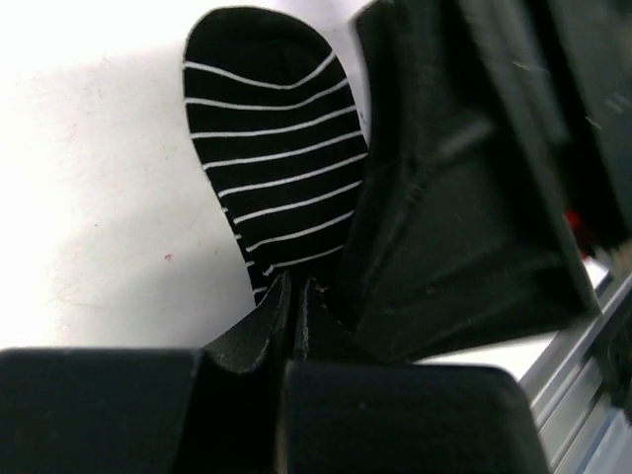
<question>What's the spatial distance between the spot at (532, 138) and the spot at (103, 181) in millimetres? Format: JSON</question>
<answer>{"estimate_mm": 130}</answer>
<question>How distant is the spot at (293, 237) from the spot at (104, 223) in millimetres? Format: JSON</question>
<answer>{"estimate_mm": 70}</answer>
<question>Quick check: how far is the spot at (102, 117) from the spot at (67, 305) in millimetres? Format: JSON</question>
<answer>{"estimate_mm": 65}</answer>
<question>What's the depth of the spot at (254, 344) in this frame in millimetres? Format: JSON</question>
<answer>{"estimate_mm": 82}</answer>
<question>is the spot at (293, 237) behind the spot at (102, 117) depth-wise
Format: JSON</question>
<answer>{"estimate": true}</answer>
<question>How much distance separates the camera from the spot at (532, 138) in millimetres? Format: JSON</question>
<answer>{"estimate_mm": 86}</answer>
